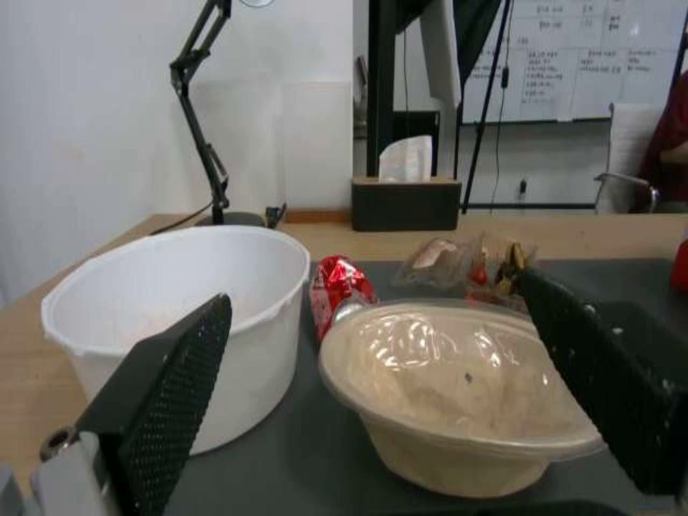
**Give me the depth of the spot at pixel (72, 67).**
around 76 cm

**How far does the spot at pixel (159, 322) sit from the spot at pixel (72, 67)?**
around 65 cm

**Out of the spot at pixel (596, 478) and the spot at pixel (159, 322), which is closer in?**
the spot at pixel (596, 478)

**Range to the spot at pixel (140, 67)?**
around 77 cm

